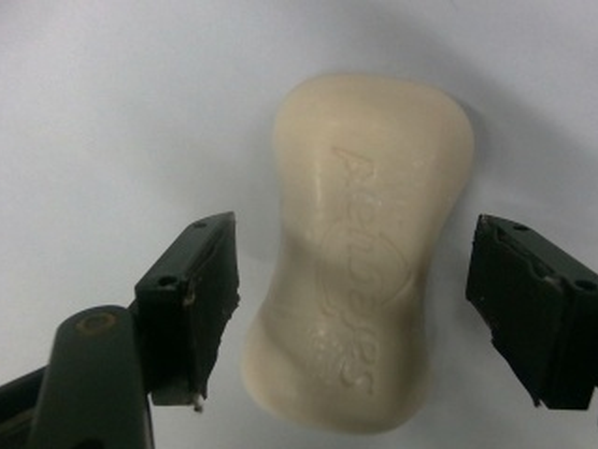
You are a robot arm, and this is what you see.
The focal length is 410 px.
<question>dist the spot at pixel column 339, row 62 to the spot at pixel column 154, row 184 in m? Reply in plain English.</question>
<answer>About 0.069 m.</answer>
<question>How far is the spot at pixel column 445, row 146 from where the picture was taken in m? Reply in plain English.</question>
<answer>0.096 m.</answer>
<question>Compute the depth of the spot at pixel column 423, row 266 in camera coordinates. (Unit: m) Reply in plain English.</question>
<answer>0.102 m.</answer>
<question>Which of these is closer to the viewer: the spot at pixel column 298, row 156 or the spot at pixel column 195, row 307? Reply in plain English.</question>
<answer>The spot at pixel column 195, row 307 is nearer.</answer>
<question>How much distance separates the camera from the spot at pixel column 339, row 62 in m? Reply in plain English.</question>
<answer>That's 0.122 m.</answer>
